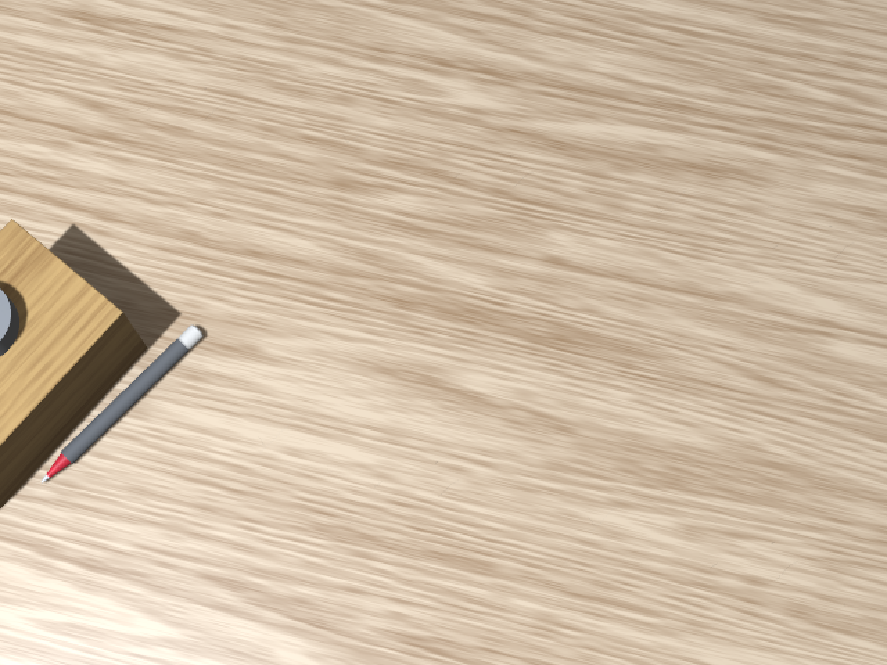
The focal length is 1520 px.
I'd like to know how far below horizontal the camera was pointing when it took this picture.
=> About 74°.
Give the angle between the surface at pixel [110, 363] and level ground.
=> About 90°.
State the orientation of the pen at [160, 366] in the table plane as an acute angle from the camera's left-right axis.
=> About 47°.
